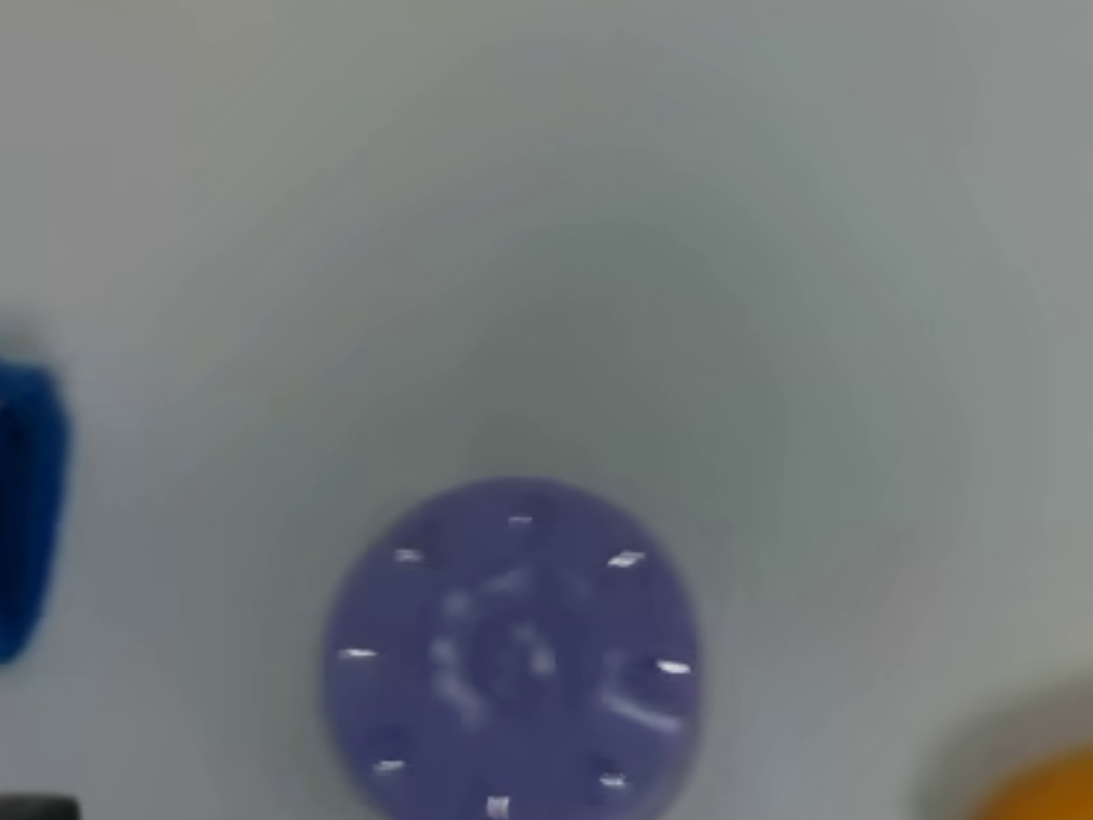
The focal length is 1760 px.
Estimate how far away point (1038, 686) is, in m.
0.387
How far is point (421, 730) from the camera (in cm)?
34.0
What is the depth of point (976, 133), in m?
0.433
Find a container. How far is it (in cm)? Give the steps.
Position in the image: (515, 662)
Edges: (321, 668), (700, 668)
Size in pixels = 700 - 321 = 379 px
True size ≈ 7.4 cm
Distance from the camera = focal length * true size / size in pixels = 1760 * 7.4 / 379 = 34.4 cm
